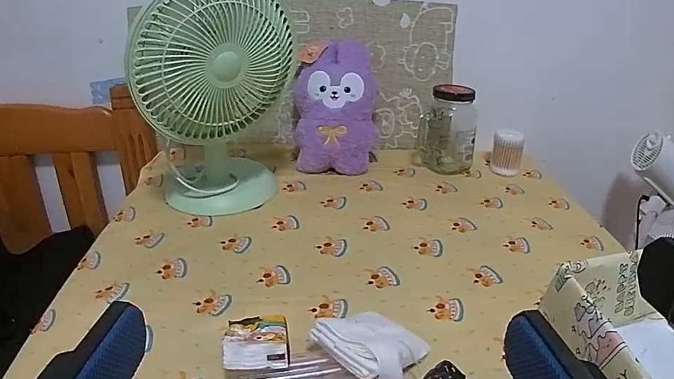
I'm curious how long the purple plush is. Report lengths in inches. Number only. 8.5
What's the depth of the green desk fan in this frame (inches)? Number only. 18.5
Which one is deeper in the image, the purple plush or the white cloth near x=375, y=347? purple plush
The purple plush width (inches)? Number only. 4.8
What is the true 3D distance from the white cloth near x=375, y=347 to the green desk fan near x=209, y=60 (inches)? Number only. 13.6
